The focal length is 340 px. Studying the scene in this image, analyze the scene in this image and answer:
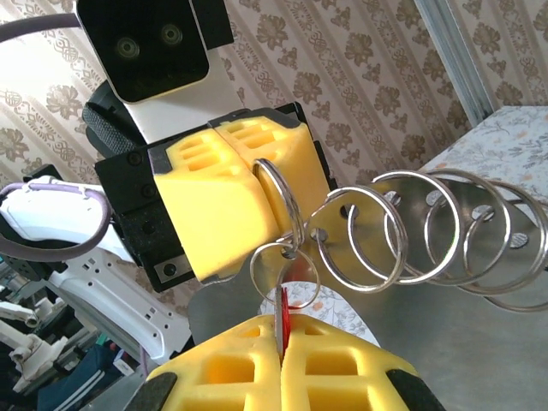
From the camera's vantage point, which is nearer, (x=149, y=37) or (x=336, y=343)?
(x=336, y=343)

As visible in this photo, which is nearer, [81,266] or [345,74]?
[81,266]

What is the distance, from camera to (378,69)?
29.74 inches

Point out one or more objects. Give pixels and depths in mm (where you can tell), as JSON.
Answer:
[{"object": "red key", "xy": [283, 310], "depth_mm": 88}, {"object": "small ring", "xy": [285, 272]}]

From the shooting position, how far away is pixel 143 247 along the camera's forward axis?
0.152 metres

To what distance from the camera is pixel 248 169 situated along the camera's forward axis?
3.41 inches

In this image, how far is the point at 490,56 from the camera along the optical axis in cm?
70.4

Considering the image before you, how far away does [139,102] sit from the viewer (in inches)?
5.70

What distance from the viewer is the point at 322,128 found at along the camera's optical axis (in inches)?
30.35

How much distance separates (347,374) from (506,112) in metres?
0.843

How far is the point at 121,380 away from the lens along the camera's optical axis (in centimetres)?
81.8

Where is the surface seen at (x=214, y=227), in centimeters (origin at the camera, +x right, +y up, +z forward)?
(-1.6, -0.6, 8.9)

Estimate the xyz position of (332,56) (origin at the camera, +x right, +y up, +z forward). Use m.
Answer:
(0.123, 0.325, 0.730)

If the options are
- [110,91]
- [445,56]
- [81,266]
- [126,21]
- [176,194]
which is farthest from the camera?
[445,56]

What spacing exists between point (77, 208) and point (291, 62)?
1.824 feet

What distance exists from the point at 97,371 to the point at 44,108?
2.023ft

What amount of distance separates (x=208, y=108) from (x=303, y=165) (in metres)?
0.086

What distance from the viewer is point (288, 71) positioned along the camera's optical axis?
723 mm
